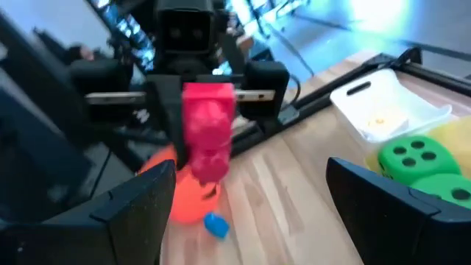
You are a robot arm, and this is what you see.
Suppose a pointer is wrongly resting on the lime green block at 447,186 instead of the red block at 208,98. To fix it, should it slide right or left in the picture?
[A] right [B] left
B
If horizontal pixel positions are counted from the image's left edge, is the lime green block at 447,186's value larger or smaller than the gripper's?
[A] smaller [B] larger
B
Using a depth slice that isolates whichever of the lime green block at 447,186 and the red block at 208,98 is nearer, would the slice contain the red block at 208,98?
[A] no [B] yes
B
With one ping from a sonar on the camera, would it pick up the echo off the red block at 208,98 after the one off the lime green block at 447,186?
[A] no [B] yes
A
